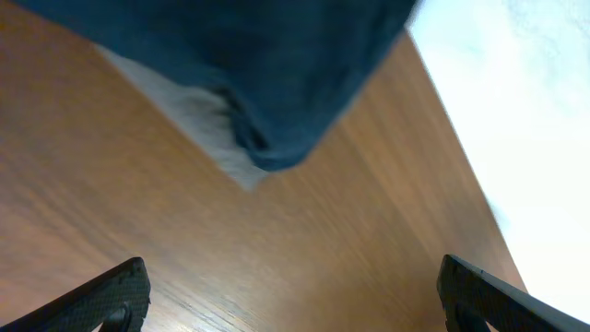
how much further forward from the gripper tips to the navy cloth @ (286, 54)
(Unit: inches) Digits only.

8.9

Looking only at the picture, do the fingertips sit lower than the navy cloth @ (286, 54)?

yes

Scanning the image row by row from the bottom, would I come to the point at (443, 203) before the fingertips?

no

